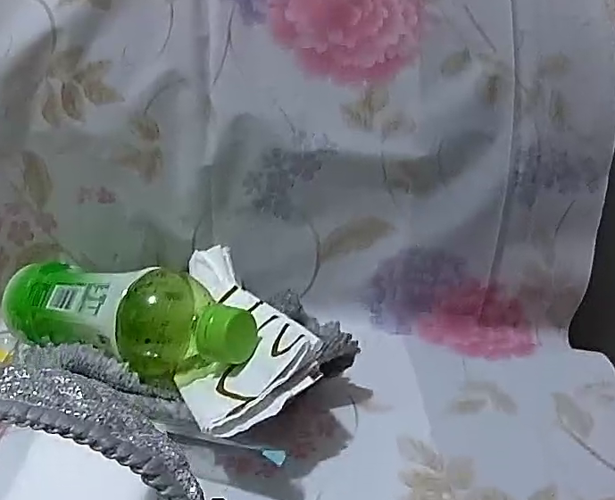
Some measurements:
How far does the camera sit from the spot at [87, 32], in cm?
approx. 35.1 centimeters
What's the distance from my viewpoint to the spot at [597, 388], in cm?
approx. 33.8 centimeters
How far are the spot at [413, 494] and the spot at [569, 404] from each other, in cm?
approx. 13.7 centimeters
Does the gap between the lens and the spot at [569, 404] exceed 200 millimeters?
yes
